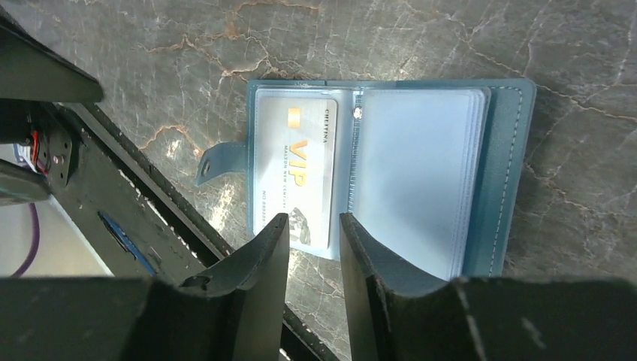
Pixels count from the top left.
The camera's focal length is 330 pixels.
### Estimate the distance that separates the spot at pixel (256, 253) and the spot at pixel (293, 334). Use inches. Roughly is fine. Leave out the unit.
7

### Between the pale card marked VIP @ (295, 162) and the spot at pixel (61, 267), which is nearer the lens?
pale card marked VIP @ (295, 162)

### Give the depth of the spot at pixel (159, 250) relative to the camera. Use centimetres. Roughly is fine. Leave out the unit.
30

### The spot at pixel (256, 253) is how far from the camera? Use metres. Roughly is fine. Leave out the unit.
0.10

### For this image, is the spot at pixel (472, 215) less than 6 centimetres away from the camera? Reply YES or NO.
NO

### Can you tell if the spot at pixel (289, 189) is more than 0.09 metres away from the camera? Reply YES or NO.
YES

